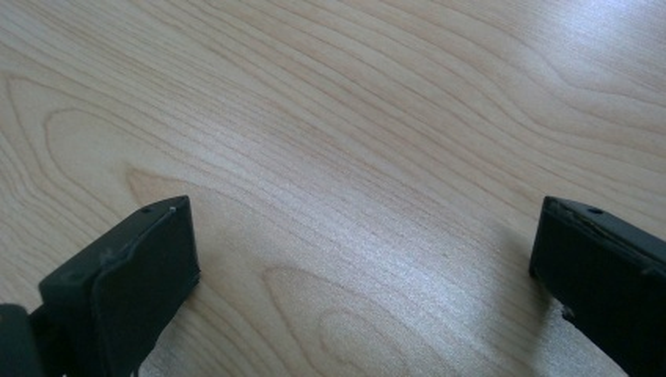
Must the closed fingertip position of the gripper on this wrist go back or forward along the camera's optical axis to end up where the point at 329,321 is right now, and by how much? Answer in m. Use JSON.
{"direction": "back", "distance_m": 0.022}

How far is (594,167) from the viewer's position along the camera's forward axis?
111 millimetres

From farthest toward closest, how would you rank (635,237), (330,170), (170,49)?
(170,49) > (330,170) > (635,237)

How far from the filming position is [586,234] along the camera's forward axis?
6.7 cm

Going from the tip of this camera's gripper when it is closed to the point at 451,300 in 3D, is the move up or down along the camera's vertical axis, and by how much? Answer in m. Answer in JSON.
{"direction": "down", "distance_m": 0.024}

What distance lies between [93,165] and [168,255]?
0.063 m

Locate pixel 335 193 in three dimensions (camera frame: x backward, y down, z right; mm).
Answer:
(-107, 2, 1)

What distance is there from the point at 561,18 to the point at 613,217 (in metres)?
0.113

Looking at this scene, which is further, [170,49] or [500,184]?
[170,49]

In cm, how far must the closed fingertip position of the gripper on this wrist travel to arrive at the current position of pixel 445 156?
3.3

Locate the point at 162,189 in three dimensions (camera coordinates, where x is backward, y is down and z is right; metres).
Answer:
(-0.107, 0.000, -0.054)

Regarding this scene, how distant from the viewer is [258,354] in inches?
3.41

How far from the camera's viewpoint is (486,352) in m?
0.087

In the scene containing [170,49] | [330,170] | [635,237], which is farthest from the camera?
[170,49]

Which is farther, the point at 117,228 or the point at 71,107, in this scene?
the point at 71,107

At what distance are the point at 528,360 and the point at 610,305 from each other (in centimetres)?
3.1

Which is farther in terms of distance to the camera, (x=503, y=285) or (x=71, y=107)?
(x=71, y=107)

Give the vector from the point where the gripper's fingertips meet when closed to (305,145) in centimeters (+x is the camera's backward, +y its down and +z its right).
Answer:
(-0.2, -2.1, -1.8)

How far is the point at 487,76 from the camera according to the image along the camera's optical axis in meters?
0.129

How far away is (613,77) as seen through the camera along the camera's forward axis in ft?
0.421

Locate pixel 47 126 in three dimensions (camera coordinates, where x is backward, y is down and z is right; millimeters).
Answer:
(-119, -22, -100)

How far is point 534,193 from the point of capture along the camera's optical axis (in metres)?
0.107

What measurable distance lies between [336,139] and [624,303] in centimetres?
8.4

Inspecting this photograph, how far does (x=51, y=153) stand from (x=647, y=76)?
0.216 m

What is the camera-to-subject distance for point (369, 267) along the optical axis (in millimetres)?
97

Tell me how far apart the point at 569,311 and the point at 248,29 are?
14.4 cm

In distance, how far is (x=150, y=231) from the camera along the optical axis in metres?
0.066
